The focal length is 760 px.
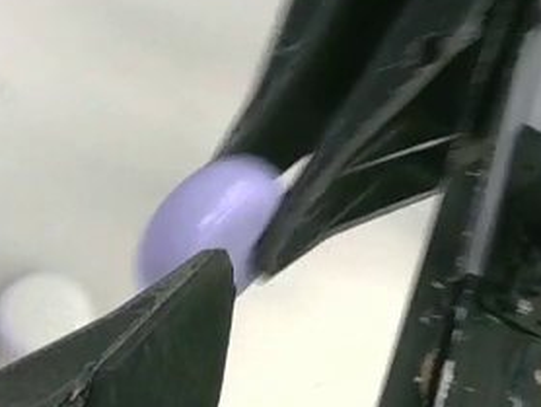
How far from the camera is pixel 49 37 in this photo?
54.2 centimetres

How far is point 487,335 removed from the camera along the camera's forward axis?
1.837 feet

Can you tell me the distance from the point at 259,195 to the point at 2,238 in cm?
29.6

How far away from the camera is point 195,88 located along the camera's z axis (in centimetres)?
56.9

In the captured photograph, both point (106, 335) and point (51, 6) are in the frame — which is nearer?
point (106, 335)

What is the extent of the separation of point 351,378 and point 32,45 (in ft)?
1.012

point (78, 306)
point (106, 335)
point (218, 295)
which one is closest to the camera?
point (106, 335)

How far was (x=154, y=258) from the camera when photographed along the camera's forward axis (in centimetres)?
21.4

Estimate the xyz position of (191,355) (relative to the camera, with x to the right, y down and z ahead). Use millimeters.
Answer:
(-12, 23, 122)

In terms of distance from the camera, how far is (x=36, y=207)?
0.487 meters

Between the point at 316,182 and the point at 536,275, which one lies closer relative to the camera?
the point at 316,182

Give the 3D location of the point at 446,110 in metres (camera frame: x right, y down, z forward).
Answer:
(0.056, -0.030, 0.236)

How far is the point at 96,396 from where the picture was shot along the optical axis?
0.284 feet

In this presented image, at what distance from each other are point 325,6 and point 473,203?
0.432 metres

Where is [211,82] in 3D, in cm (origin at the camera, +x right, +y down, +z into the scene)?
(-4.2, -9.0, 57.5)

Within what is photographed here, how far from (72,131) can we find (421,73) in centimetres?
35.0

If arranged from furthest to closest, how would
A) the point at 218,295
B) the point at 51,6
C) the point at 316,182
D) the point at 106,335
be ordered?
1. the point at 51,6
2. the point at 316,182
3. the point at 218,295
4. the point at 106,335

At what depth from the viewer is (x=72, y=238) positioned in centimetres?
48.7

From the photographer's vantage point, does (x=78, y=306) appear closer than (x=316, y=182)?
No

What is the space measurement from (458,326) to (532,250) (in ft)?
0.317

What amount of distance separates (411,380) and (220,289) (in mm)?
416

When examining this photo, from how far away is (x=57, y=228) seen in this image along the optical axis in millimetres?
486

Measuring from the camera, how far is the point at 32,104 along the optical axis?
51.6 centimetres
